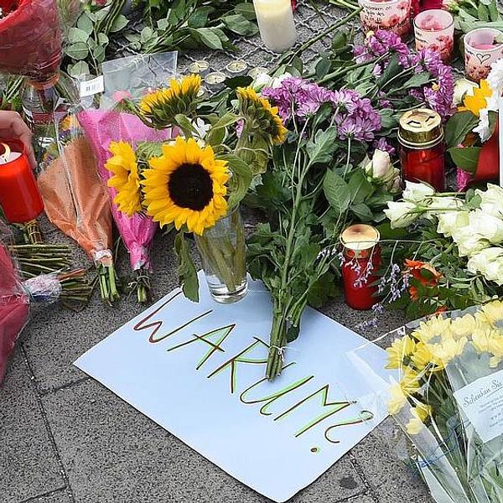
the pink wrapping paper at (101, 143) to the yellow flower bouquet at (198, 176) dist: 48 cm
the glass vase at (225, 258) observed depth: 200 cm
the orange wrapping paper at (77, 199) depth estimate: 227 cm
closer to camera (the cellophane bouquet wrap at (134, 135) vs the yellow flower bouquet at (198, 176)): The yellow flower bouquet
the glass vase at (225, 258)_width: 7 cm
